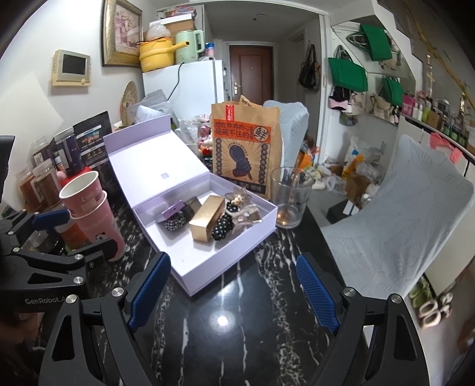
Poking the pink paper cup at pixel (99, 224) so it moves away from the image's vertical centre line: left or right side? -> Right.
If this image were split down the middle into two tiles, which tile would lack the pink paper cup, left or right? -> Right.
